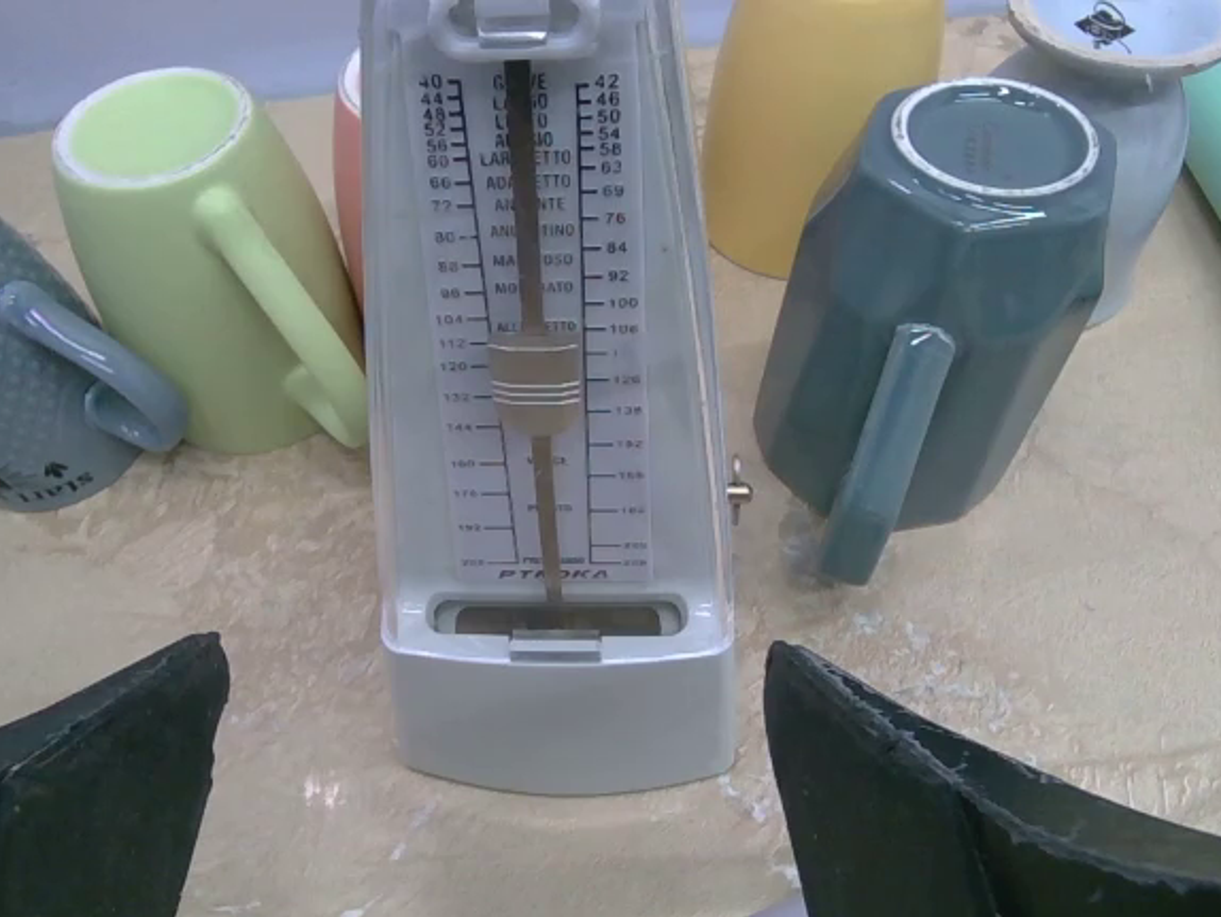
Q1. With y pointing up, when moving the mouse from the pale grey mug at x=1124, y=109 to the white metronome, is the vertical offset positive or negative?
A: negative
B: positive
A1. A

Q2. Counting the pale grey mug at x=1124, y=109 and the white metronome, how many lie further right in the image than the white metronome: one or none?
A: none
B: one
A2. B

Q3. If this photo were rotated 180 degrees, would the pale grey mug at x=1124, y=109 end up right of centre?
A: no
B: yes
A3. A

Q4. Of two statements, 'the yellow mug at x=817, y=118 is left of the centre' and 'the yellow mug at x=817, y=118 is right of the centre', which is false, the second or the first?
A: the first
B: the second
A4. A

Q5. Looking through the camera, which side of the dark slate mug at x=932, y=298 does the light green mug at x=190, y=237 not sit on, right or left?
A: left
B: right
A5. B

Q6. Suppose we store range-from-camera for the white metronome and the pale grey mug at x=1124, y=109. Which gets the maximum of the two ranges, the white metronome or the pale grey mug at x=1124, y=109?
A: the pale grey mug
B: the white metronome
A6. A

